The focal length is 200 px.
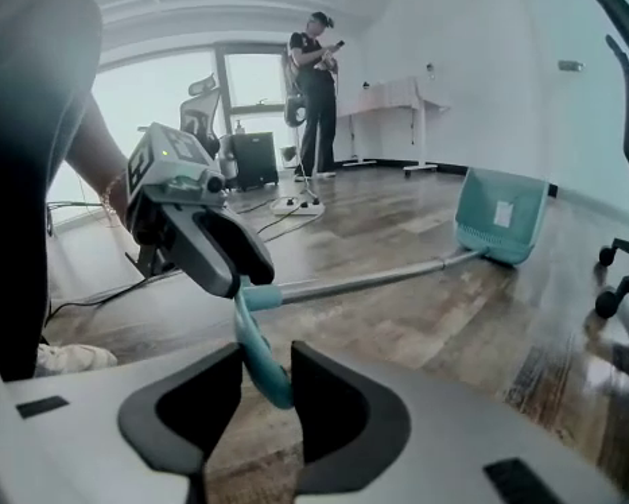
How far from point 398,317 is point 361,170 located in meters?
2.396

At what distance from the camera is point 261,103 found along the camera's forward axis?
7.288 ft

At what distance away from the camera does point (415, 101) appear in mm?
1530

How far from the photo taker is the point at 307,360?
0.282ft

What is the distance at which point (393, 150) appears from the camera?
258.1 cm

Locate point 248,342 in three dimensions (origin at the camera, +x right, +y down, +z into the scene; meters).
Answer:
(-0.034, 0.050, 0.101)

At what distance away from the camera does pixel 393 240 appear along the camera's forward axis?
2.054ft

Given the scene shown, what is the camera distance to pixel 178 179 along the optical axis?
0.529 ft

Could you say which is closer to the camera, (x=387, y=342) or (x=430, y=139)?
(x=387, y=342)

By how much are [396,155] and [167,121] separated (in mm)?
2984

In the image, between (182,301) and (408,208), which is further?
(408,208)

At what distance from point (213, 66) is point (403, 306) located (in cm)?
303.6

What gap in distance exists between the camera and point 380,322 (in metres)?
0.339

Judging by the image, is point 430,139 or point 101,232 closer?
point 101,232

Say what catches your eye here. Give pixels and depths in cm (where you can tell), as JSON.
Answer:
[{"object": "person", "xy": [313, 96], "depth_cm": 170.4}, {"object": "desk", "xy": [395, 96], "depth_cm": 165.2}, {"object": "pan", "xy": [501, 217]}]

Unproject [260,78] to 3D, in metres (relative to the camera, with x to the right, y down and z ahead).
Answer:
(-0.598, -2.268, 2.077)

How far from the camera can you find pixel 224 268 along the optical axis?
135mm

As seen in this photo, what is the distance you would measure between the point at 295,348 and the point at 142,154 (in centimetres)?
21.6
